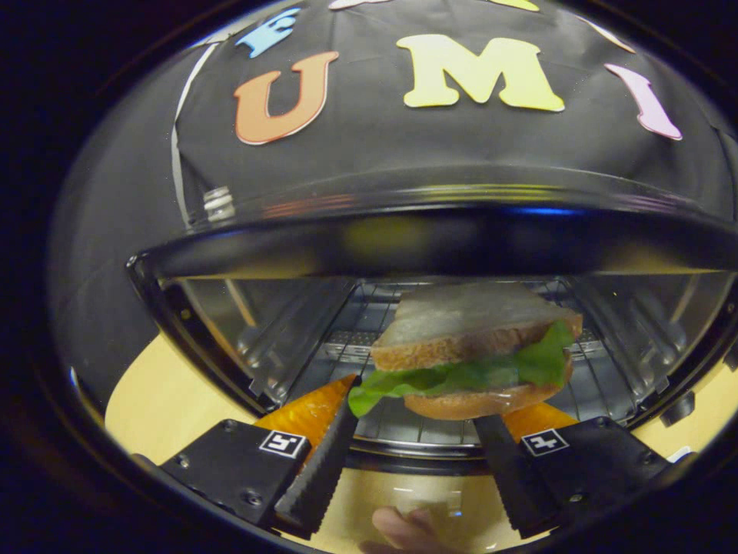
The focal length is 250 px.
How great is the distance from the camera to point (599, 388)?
0.121 meters

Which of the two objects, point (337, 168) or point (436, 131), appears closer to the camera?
point (436, 131)

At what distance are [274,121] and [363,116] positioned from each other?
250mm

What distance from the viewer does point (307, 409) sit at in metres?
0.101

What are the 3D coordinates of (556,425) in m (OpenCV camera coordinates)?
(0.073, 0.069, 0.060)

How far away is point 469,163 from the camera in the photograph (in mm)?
434

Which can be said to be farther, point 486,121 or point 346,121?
point 346,121

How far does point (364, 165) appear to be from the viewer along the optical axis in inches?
19.56

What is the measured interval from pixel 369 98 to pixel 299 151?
22.0 centimetres

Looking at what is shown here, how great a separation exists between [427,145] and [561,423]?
54.3 centimetres

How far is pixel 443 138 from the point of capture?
0.423m

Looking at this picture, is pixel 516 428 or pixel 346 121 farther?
pixel 346 121

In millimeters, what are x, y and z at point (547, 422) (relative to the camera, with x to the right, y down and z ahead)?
(72, 70, 65)

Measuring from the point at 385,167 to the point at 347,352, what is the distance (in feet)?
1.451

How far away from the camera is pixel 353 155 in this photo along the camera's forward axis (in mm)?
492

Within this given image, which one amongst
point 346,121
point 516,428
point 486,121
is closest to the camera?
point 516,428

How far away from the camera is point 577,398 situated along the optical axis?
126 millimetres

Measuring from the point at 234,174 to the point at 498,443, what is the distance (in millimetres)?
805

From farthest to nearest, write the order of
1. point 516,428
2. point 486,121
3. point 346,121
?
point 346,121
point 486,121
point 516,428

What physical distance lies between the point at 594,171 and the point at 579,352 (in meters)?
0.497

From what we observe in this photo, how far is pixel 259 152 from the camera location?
54.2cm

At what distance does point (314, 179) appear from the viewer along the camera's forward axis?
54.0 centimetres

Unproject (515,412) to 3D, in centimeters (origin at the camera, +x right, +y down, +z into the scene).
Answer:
(6.4, 7.1, 8.2)
